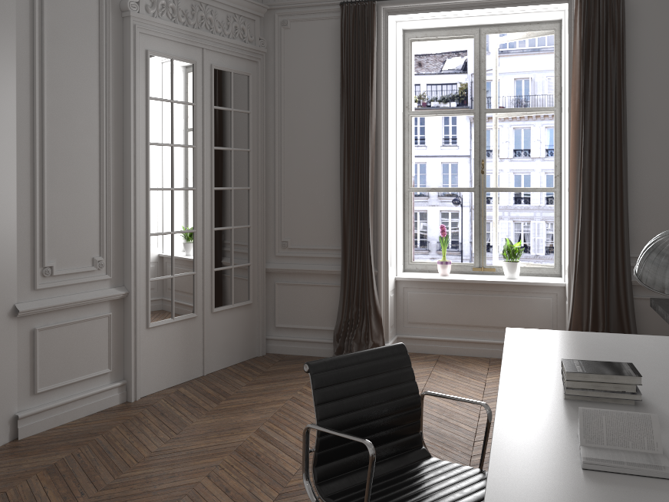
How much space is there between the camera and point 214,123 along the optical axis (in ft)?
18.0

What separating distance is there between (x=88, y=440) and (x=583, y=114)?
166 inches

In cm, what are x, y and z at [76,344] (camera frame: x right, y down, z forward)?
(-170, 61, 455)

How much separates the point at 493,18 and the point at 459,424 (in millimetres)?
3546

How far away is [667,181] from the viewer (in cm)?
528

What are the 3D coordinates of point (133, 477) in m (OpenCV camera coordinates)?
(-1.05, 1.18, 3.69)

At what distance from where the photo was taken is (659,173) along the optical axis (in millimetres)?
5292

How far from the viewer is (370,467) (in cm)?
209

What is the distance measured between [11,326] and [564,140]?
4481 mm

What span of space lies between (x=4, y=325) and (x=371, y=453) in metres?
2.87

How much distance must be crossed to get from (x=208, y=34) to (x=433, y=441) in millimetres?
3475

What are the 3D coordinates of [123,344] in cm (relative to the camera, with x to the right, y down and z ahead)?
(-150, 66, 491)

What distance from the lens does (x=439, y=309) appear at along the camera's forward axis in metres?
6.22

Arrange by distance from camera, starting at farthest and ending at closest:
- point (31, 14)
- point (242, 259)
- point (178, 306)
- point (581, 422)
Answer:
point (242, 259)
point (178, 306)
point (31, 14)
point (581, 422)

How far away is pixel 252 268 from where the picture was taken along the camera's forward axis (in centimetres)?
604

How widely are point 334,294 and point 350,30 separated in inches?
91.5

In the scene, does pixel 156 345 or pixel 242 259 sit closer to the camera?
pixel 156 345

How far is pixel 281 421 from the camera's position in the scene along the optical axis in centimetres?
452

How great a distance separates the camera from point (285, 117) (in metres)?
6.07

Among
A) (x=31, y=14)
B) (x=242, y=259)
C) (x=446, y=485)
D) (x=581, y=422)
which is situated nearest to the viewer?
(x=581, y=422)

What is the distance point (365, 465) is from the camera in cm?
249

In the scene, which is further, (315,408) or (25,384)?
(25,384)

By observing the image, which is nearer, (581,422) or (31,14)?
(581,422)
